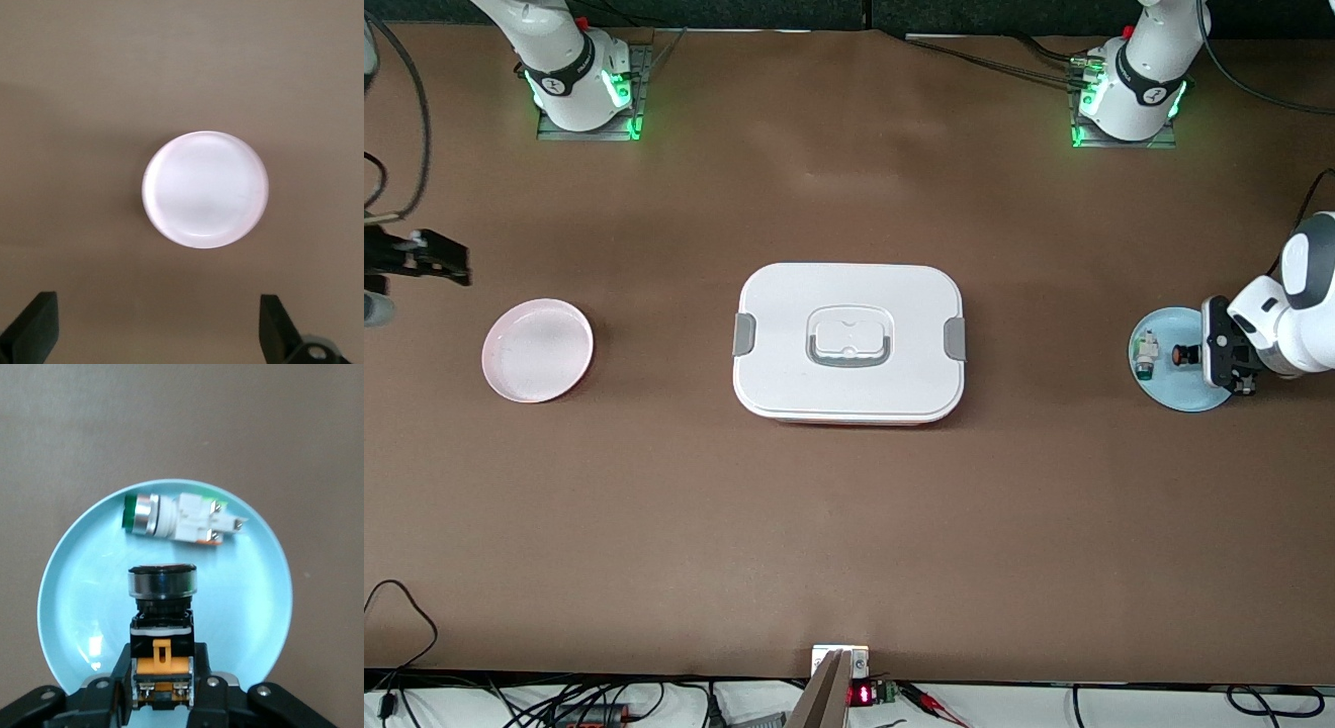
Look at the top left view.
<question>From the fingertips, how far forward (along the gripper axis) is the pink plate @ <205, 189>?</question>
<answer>373 mm forward.</answer>
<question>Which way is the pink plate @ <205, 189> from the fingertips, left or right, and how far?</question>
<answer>It comes to 46 mm right.</answer>
